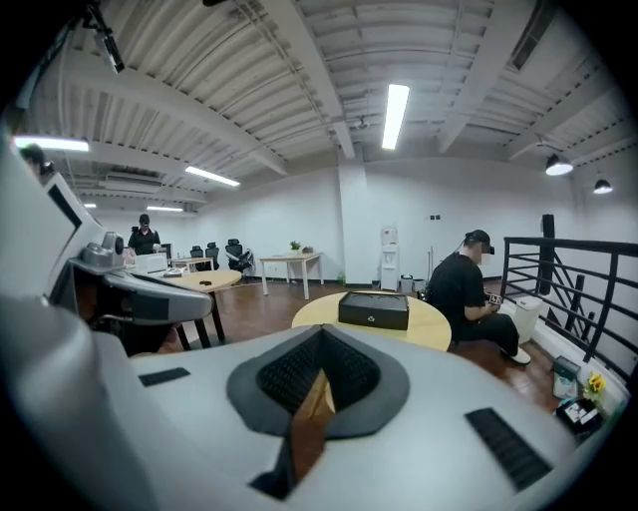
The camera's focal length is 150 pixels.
A straight line from the surface at (282, 314) to the surface at (447, 197) would be 12 ft long.
Seen from the camera, the surface at (282, 314) lies at a depth of 7 ft.
Along the camera's viewing axis, the surface at (341, 278) is 10 ft out.
The 3D distance between the surface at (402, 168) and the surface at (341, 278) comes to 9 ft.
The surface at (341, 201) lies at roughly 10 ft from the camera.
The estimated depth of the surface at (444, 258) from the camera is 8 ft.
